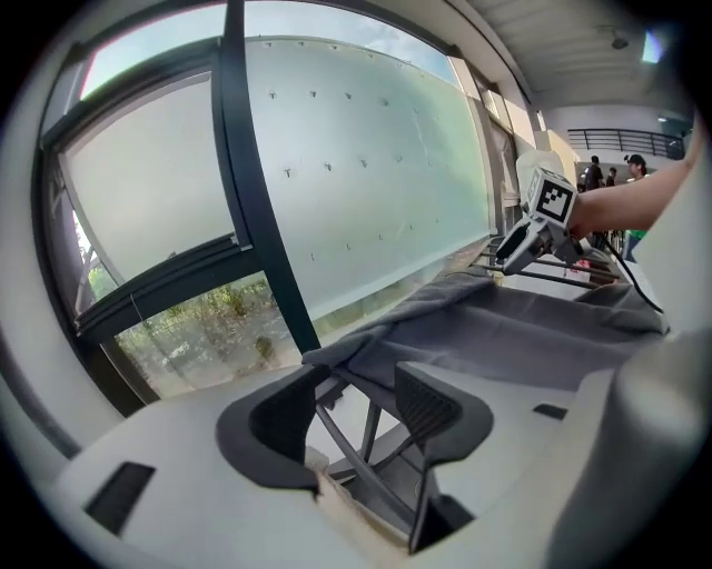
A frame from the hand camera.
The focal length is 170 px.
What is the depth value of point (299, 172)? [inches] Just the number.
19.7
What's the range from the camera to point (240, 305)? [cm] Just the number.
52.9
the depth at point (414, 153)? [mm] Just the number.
696
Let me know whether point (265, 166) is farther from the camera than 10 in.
yes
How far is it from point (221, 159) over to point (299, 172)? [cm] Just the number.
25.4
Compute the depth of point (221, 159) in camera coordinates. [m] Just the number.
0.325
